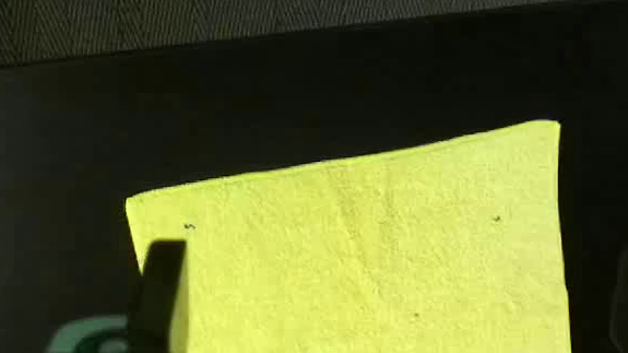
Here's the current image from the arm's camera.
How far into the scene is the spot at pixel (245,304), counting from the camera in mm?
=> About 664 mm.
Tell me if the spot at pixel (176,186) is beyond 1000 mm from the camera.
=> No.
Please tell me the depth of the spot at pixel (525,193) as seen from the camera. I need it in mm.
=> About 690 mm.
